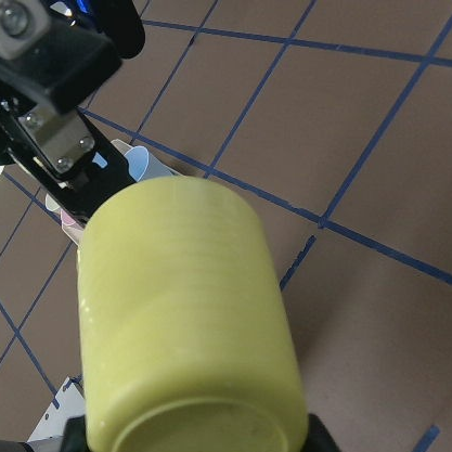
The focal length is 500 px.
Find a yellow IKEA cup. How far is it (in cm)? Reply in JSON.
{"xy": [197, 412], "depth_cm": 12.3}
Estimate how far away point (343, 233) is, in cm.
62.9
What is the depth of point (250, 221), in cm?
17.1
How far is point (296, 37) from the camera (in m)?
0.795
